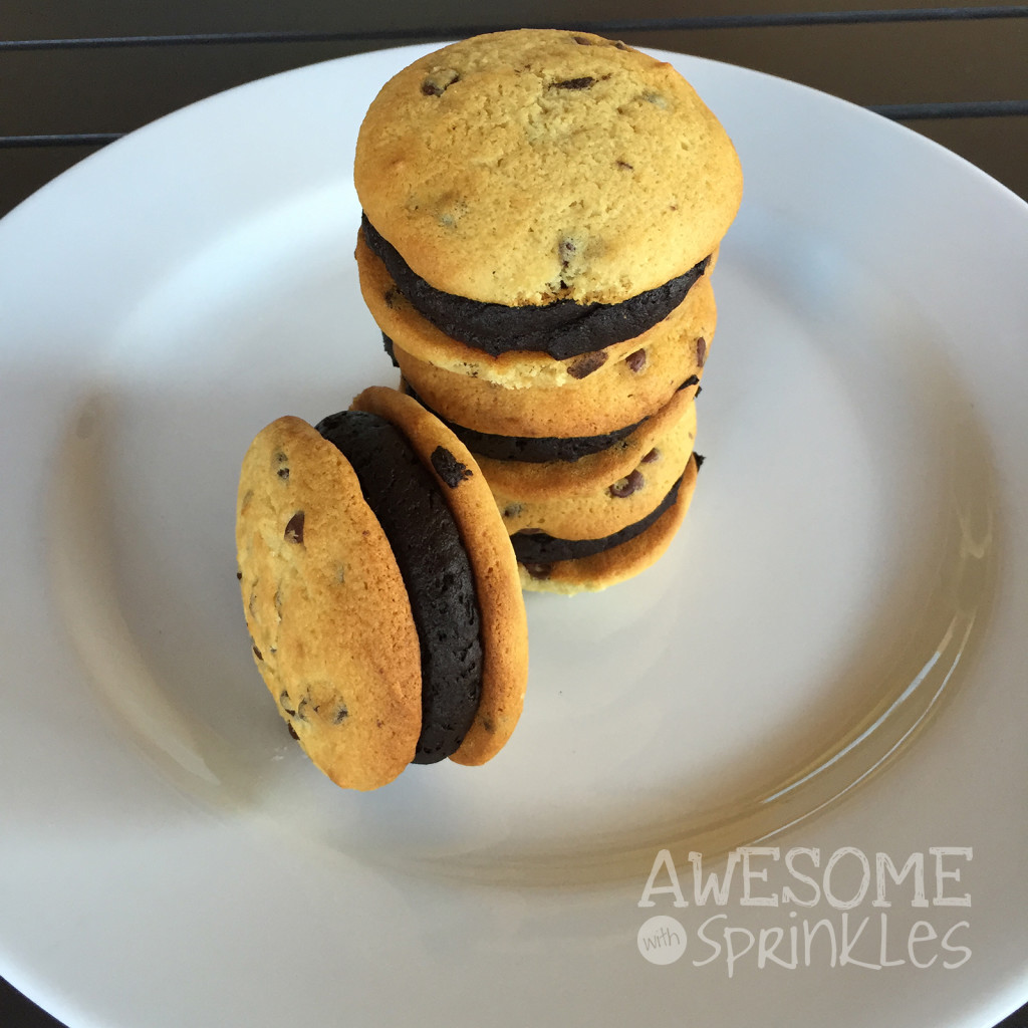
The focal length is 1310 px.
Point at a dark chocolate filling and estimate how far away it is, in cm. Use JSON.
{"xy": [422, 574], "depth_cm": 23.8}
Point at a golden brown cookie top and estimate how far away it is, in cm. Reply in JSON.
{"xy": [546, 168], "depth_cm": 23.7}
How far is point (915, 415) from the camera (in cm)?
32.3
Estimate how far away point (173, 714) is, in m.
0.276
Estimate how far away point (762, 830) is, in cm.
26.2
